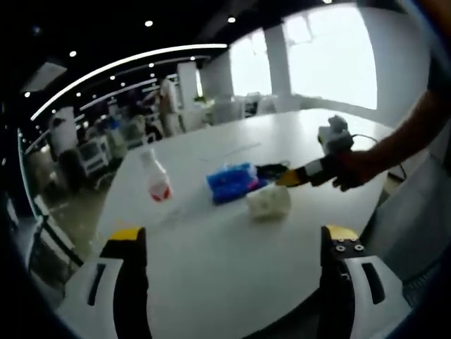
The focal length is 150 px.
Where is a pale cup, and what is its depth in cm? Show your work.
Location: (268, 201)
Endpoints: (249, 209), (290, 197)
Span in pixels = sqrt((290 - 249)**2 + (209 - 197)**2) = 43 px
Actual span ~ 8.7 cm
Depth = focal length * actual span / span in pixels = 150 * 8.7 / 43 = 30.3 cm
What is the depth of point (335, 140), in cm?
23.2
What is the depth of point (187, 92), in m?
4.826
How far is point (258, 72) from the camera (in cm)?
306.6
